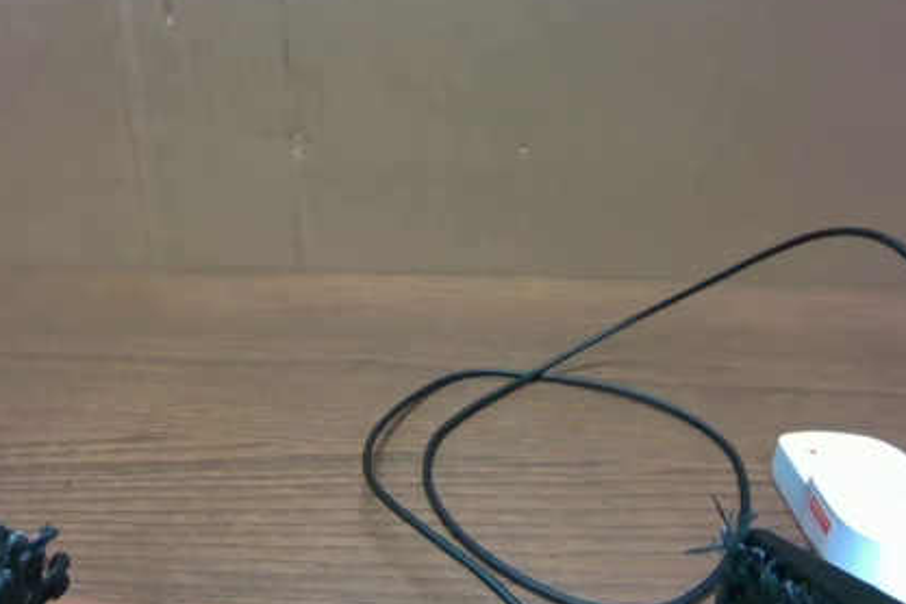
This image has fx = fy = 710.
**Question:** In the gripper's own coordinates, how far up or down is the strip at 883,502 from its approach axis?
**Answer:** Down: 11.8 centimeters.

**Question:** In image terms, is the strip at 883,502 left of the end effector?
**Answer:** No.

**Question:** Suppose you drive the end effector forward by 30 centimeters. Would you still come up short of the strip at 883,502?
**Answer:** No.

